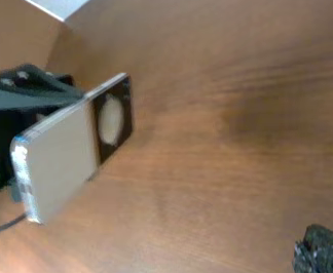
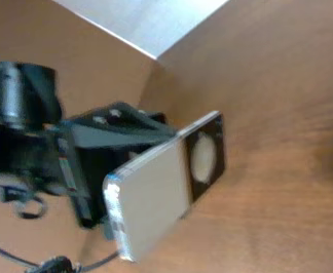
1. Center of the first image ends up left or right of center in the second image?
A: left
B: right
B
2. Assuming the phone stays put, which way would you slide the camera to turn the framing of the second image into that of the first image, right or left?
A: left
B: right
B
